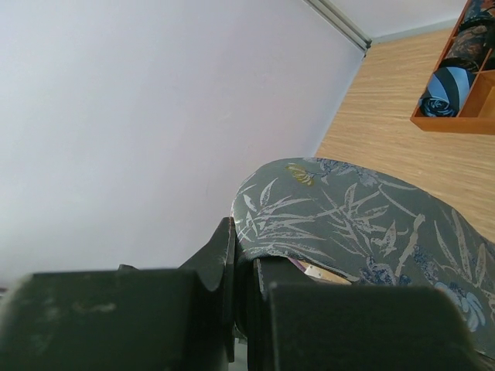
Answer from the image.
I'd like to know the width of the fabric at (444, 98). (in cm) 6.4 centimetres
